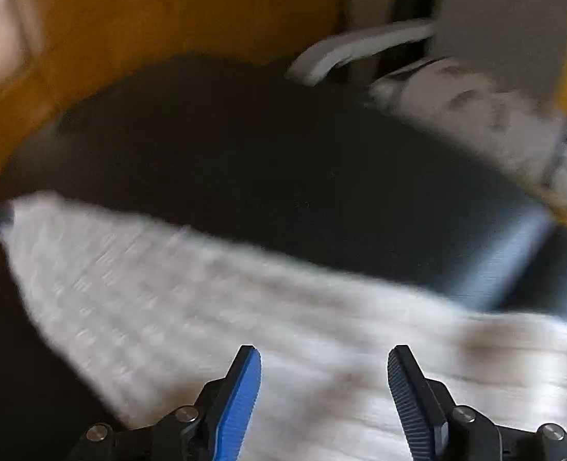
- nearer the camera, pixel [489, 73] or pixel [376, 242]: pixel [376, 242]
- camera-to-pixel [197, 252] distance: 19 cm
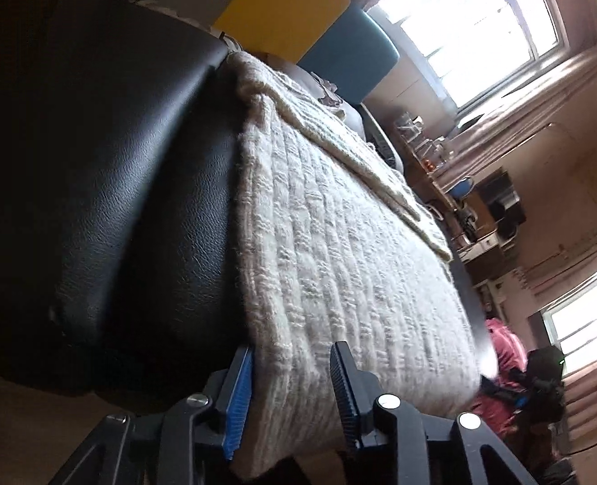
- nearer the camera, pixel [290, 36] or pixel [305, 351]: pixel [305, 351]
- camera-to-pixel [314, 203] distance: 21 cm
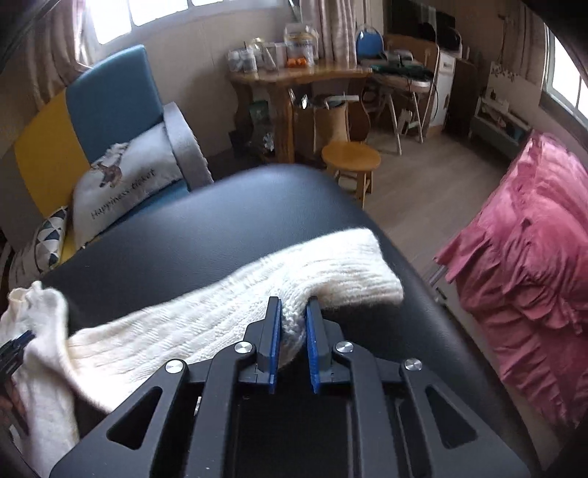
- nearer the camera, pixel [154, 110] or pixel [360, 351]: pixel [360, 351]
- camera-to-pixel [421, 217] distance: 91 cm
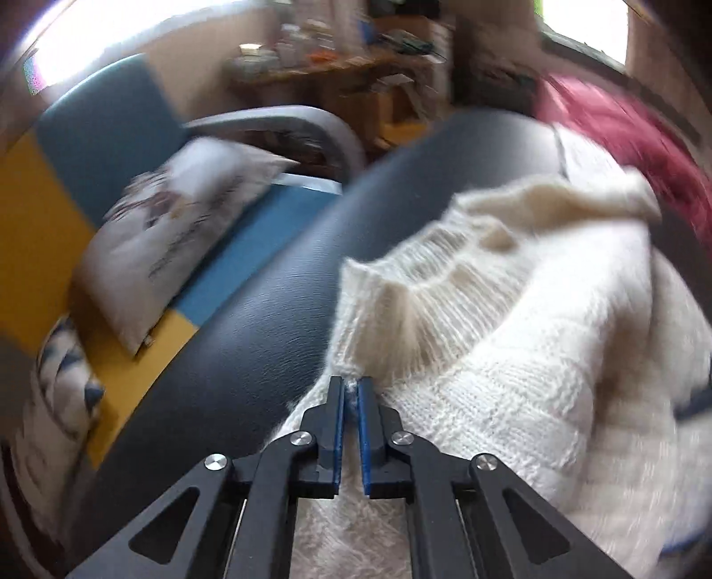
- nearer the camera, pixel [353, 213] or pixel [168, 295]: pixel [353, 213]
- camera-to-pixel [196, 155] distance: 46 cm
